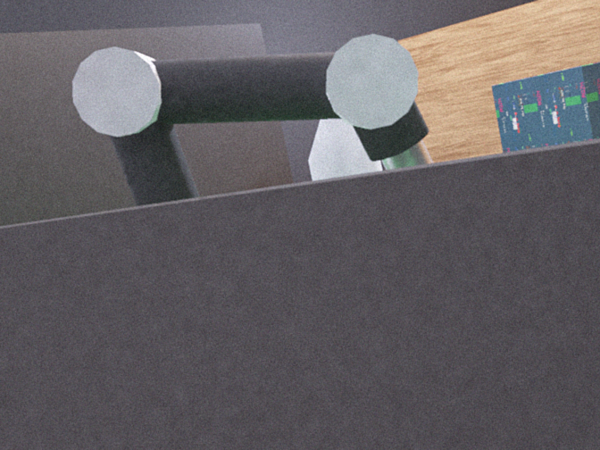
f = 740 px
Question: between pixel (x=470, y=351) and pixel (x=365, y=64) which is further from camera
Use a full sentence.
Answer: Given pixel (x=470, y=351) and pixel (x=365, y=64), the farther one from the lens is pixel (x=365, y=64).

Question: I need to know which is nearer the camera, pixel (x=251, y=32) or pixel (x=358, y=142). Use a full sentence.
Answer: Looking at pixel (x=251, y=32) and pixel (x=358, y=142), the camera sits closer to pixel (x=358, y=142).

Question: Which one's nearer, pixel (x=166, y=48) or pixel (x=406, y=98)? Use a full sentence.
Answer: Pixel (x=166, y=48) and pixel (x=406, y=98) differ in depth, and the closer of them is pixel (x=406, y=98).

Question: distance camera pixel (x=281, y=154)
Use a full sentence.
Answer: The distance from the camera to pixel (x=281, y=154) comes out to 168.8 centimetres.

Question: Now find how far pixel (x=406, y=98) is from pixel (x=166, y=48). Tell me briefly.
Answer: The distance separating pixel (x=166, y=48) and pixel (x=406, y=98) is roughly 88.2 centimetres.

